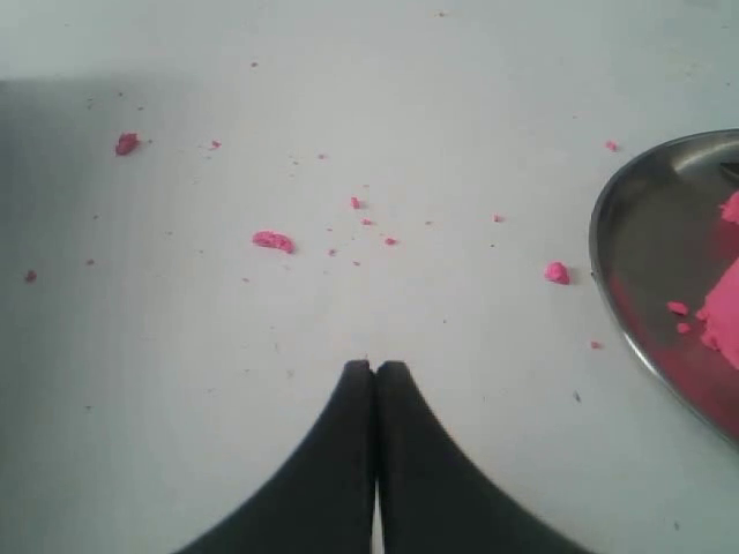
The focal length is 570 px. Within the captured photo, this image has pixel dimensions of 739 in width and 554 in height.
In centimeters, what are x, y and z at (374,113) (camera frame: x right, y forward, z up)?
(0.5, 42.7, 10.4)

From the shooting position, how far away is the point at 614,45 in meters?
0.489

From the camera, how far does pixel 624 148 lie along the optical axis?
387mm

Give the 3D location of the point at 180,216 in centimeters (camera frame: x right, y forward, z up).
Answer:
(-11.5, 35.1, 2.2)

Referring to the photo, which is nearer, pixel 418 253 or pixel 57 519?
pixel 57 519

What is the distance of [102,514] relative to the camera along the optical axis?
0.746 feet

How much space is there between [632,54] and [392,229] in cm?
29.1

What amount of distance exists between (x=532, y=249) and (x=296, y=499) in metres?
0.274

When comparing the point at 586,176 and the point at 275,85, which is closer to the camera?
the point at 586,176

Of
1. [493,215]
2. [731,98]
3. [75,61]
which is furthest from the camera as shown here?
[75,61]

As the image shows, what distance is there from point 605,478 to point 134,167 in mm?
333

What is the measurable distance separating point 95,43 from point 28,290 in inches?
12.06

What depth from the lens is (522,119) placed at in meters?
0.415

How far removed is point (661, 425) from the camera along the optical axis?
9.72 inches

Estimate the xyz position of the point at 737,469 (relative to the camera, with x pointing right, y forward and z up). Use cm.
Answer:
(15.0, 23.3, -8.9)

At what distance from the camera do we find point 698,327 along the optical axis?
0.917ft

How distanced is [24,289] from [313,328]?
162 millimetres

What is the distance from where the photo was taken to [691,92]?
0.434m

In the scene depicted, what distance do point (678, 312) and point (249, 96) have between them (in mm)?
334

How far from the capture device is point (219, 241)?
13.14 inches

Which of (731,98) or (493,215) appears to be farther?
(731,98)

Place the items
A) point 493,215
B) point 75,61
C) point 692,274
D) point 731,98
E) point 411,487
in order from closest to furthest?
1. point 411,487
2. point 692,274
3. point 493,215
4. point 731,98
5. point 75,61

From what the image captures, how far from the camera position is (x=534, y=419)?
250 mm
